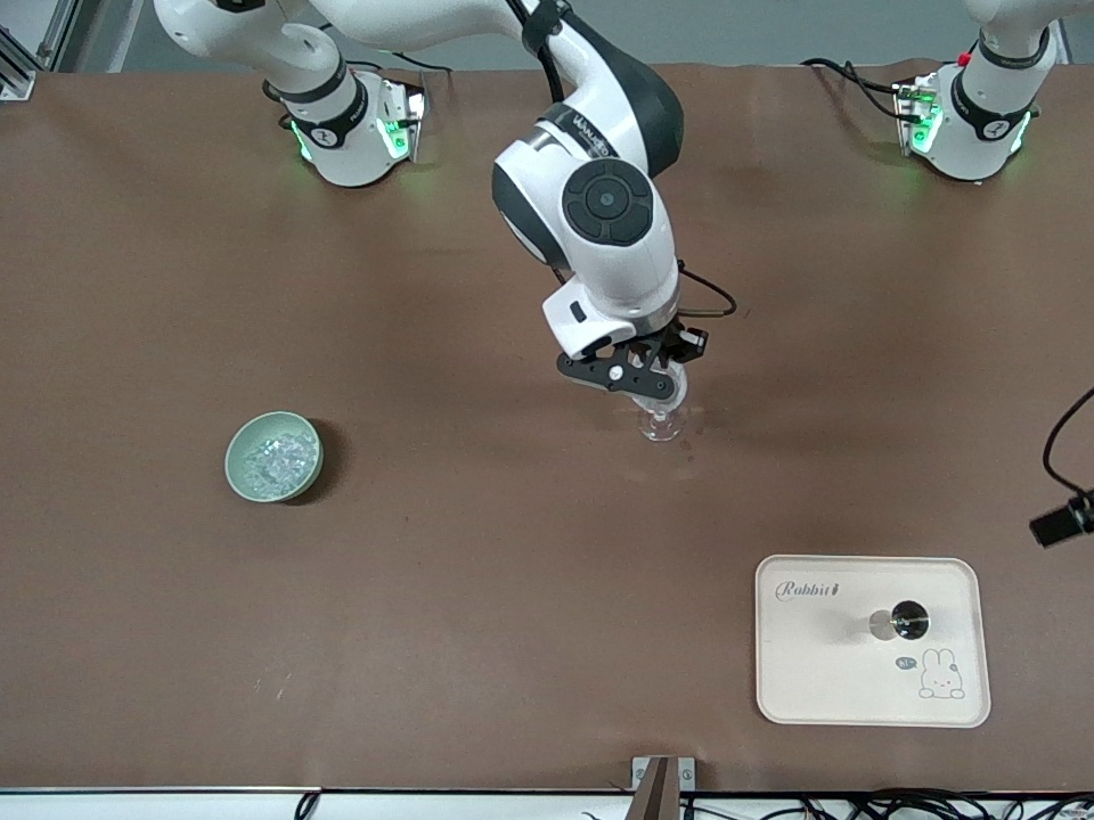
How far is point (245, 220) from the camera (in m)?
1.28
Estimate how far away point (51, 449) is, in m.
1.14
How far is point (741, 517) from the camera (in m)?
1.08
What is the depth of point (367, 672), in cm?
101.6
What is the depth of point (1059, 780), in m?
0.95
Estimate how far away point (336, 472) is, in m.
1.12
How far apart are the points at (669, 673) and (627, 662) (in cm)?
5.9
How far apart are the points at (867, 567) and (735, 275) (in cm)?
50.3
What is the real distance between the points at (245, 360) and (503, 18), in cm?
79.3
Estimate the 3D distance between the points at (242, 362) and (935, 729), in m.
1.15
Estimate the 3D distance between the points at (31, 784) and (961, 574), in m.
1.26
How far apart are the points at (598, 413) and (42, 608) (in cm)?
82.2
